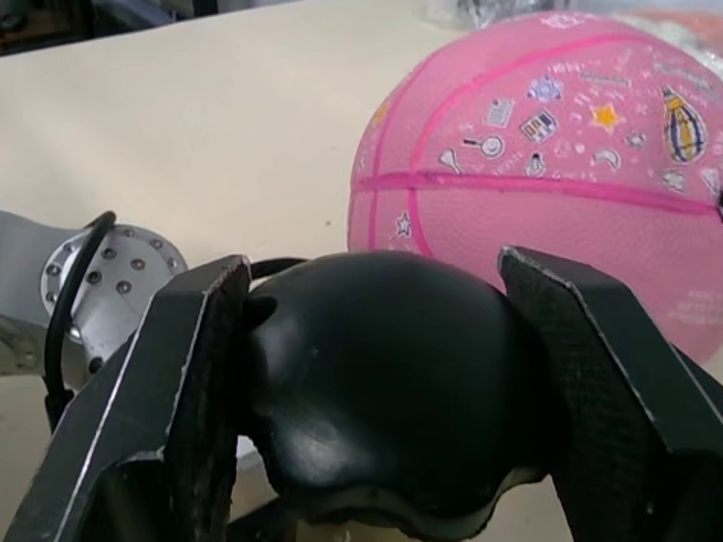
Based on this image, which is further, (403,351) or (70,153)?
(70,153)

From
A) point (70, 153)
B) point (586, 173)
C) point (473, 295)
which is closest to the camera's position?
point (473, 295)

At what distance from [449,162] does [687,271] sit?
9.0cm

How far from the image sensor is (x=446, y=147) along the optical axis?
222 mm

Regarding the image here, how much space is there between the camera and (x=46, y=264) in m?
0.232

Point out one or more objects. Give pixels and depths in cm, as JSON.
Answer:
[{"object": "rounded black handle", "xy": [385, 394], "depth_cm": 7.2}]

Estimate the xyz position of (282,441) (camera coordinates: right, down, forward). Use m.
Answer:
(-0.009, 0.020, 0.072)

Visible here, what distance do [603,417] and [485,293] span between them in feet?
0.084

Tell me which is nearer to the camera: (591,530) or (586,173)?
(591,530)

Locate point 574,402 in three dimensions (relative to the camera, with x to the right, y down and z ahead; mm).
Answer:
(26, 16, 75)

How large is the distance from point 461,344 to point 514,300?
0.020 metres

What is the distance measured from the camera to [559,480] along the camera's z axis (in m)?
0.081

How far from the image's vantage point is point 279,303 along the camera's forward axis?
83mm

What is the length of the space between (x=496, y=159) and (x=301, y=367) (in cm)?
15.7

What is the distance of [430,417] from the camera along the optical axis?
7.2 centimetres

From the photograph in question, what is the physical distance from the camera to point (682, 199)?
0.207m

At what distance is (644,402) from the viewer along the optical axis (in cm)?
6.3

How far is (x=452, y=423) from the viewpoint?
7.2 centimetres
